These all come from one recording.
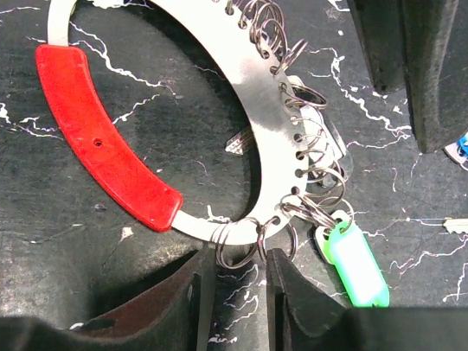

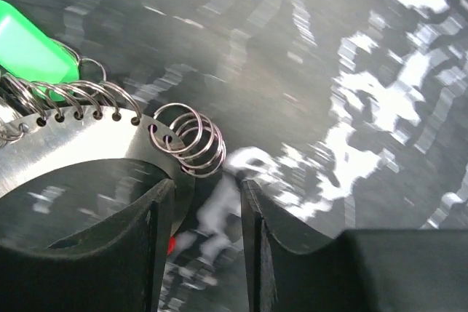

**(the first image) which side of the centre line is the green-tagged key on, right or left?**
Right.

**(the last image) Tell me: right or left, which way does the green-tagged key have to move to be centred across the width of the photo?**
Right.

